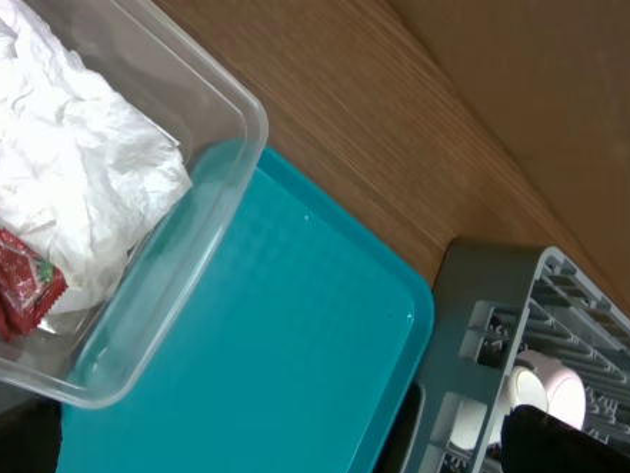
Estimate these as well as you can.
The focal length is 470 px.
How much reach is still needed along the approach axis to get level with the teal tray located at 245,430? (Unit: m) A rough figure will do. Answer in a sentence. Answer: Only counting the approach direction, the teal tray located at 245,430 is forward of the fingertip plane by 0.22 m.
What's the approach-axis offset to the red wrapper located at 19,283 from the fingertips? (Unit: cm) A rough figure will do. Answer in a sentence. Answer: Moving straight along its axis, the tool tip reaches the level of the red wrapper located at 19,283 after 15 cm.
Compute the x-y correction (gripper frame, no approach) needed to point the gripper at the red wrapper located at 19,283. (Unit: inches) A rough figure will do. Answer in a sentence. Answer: It's 6 in left and 2 in down in the gripper's frame.
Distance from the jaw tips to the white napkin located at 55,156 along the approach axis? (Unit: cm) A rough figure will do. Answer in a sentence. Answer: Along the tool axis, the white napkin located at 55,156 sits beyond the tool tip by 20 cm.
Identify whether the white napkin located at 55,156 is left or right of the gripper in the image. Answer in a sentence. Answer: To bring the tool in line with the white napkin located at 55,156, nudge it left.
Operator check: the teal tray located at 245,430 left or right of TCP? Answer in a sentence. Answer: Relative to the gripper, the teal tray located at 245,430 is on the left.
